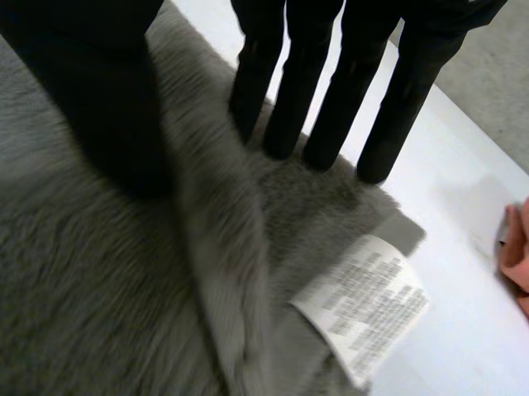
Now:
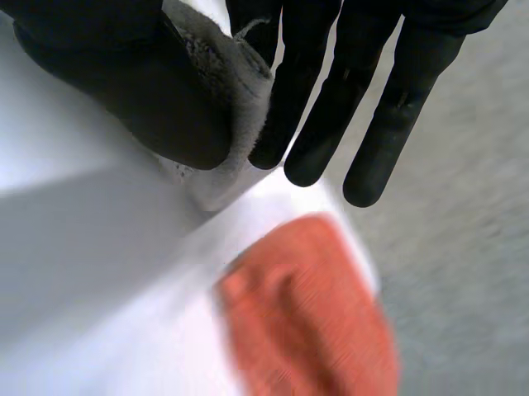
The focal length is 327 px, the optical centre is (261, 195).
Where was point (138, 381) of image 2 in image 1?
[500, 339]
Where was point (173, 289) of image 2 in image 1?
[479, 258]
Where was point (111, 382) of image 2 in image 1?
[485, 338]
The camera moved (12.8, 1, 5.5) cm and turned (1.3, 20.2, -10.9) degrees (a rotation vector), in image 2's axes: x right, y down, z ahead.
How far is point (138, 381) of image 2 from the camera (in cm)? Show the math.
Same point in image 1: (500, 339)
Lens distortion: small
With the camera's turn undone = (500, 339) rotated by (-1.3, -20.2, 10.9) degrees = (331, 352)
Disparity in x = 331 − 138 = 193 px
Pixels from centre = 331 − 261 = 70 px
Depth = (focal length × move right − pixels from centre × move ahead) ÷ disparity = (327 × 12.8 − 70 × 5.5) ÷ 193 = (4185.6 − 385) ÷ 193 = 3800.6 ÷ 193 = 19.7 cm
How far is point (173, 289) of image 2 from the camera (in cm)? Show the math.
Same point in image 1: (479, 258)
Lens distortion: small
With the camera's turn undone = (479, 258) rotated by (-1.3, -20.2, 10.9) degrees = (327, 281)
Disparity in x = 327 − 173 = 154 px
Pixels from centre = 327 − 261 = 66 px
Depth = (focal length × move right − pixels from centre × move ahead) ÷ disparity = (327 × 12.8 − 66 × 5.5) ÷ 154 = (4185.6 − 363) ÷ 154 = 3822.6 ÷ 154 = 24.8 cm
